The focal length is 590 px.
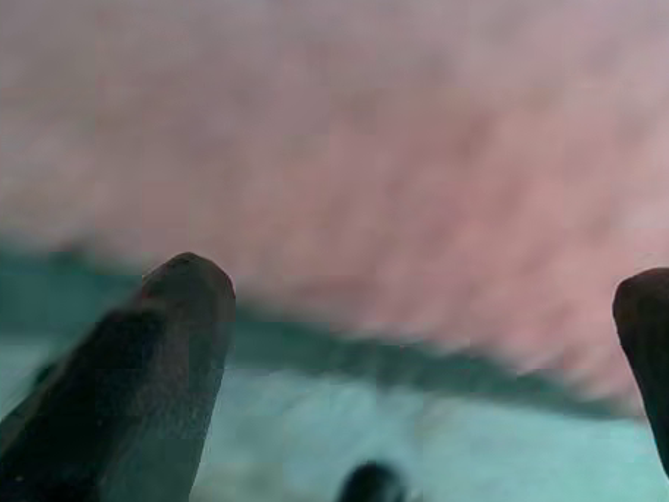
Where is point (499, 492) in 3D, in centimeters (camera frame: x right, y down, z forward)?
(18.5, 27.1, 64.7)

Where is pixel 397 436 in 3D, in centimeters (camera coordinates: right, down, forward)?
(7.1, 20.9, 65.7)

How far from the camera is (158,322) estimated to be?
7.4 centimetres

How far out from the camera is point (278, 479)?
0.658m

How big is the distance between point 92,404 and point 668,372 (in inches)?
3.05

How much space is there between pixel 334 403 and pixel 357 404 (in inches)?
1.04

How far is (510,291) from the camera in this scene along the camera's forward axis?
209 millimetres

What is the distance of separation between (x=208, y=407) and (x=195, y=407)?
0.036ft

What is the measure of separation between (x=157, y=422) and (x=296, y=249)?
5.72 inches

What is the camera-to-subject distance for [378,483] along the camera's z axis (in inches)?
24.89

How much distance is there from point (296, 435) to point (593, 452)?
0.336 m

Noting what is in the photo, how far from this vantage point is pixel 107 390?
64 millimetres

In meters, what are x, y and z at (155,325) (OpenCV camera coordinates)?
(-0.022, 0.009, 0.074)

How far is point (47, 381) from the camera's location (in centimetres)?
6.9

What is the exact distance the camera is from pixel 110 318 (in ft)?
0.254

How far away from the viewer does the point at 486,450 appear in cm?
65.1

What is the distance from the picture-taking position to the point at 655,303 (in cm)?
8.8
